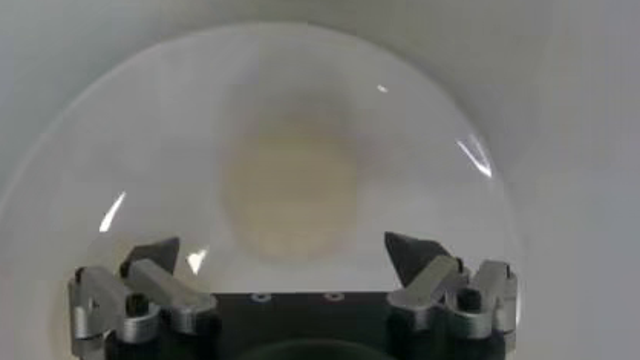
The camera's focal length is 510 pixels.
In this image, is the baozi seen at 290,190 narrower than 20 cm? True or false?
True.
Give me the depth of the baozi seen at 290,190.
Around 11.6 in.
